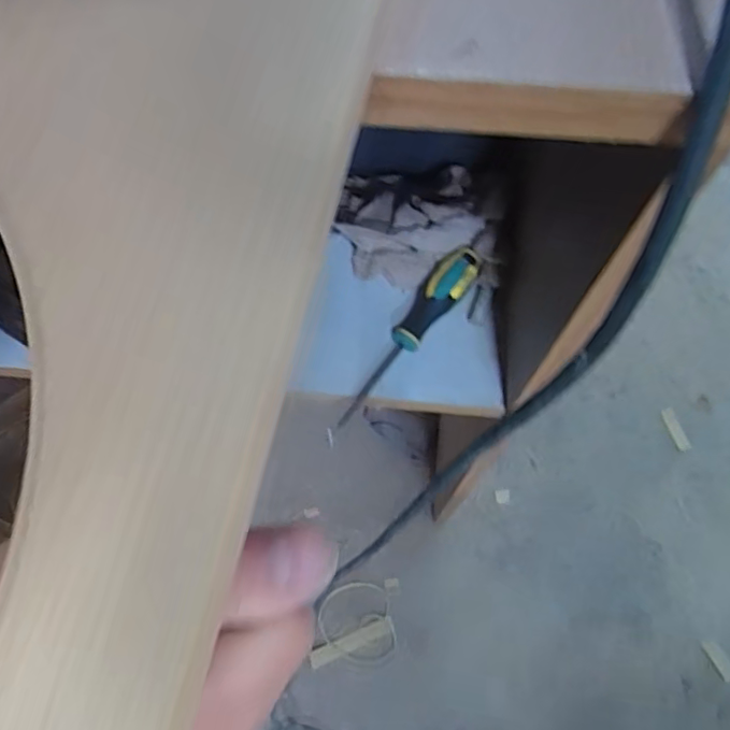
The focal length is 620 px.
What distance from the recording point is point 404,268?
559 mm

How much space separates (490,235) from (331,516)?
2.112ft

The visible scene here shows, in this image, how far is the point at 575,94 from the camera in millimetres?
167

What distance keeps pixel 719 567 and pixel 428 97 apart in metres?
1.034

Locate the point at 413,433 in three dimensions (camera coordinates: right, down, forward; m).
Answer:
(0.081, 0.115, 1.040)

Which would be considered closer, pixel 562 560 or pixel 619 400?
pixel 562 560

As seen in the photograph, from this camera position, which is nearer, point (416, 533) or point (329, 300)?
point (329, 300)

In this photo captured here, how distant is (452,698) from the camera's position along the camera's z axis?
35.39 inches

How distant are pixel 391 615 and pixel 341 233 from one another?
2.064 ft

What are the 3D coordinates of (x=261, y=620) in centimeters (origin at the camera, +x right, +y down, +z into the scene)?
(-2.7, 6.7, 16.2)

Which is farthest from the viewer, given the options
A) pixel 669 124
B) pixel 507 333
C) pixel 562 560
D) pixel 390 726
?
pixel 562 560

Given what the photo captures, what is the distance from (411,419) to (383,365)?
51.1 cm

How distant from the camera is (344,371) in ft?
1.771

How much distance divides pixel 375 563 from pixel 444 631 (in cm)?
14.2

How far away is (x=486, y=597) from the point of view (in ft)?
3.145

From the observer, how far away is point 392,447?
104.7 centimetres

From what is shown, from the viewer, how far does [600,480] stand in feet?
3.381

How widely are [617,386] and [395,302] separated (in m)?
0.672

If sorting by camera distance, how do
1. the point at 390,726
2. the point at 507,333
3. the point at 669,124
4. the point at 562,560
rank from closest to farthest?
the point at 669,124, the point at 507,333, the point at 390,726, the point at 562,560

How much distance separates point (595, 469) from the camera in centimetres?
103.8

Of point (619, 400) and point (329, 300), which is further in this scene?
point (619, 400)

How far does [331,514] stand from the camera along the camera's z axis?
1042mm

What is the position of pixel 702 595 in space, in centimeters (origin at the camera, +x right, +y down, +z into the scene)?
(51.7, 35.2, 95.4)
